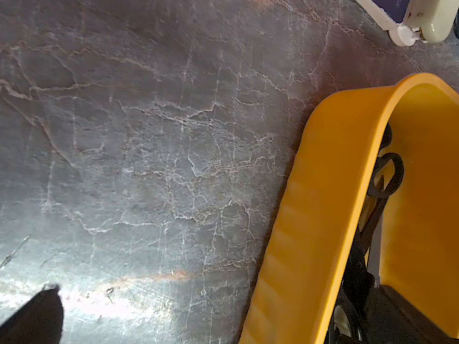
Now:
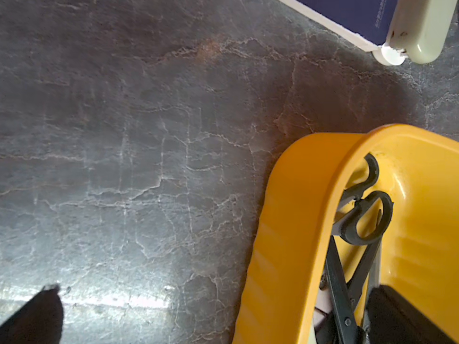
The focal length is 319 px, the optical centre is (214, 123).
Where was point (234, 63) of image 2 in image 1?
[282, 14]
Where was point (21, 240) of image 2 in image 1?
[93, 134]
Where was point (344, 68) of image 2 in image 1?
[366, 40]
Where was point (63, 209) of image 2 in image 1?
[132, 112]
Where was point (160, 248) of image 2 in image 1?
[207, 169]
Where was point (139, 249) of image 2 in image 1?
[190, 166]
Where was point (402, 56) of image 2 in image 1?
[414, 37]
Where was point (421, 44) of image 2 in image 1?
[434, 24]
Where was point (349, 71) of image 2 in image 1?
[369, 44]
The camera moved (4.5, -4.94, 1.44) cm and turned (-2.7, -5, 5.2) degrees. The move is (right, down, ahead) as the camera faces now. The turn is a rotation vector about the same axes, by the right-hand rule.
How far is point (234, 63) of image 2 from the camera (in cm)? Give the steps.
Match in image 1: (282, 14)
Lens distortion: small, but non-square pixels can throw off triangulation
Estimated depth ≈ 19.1 cm
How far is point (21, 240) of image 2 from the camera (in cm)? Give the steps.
Match in image 1: (93, 134)
Lens distortion: small, but non-square pixels can throw off triangulation
Estimated depth ≈ 14.9 cm
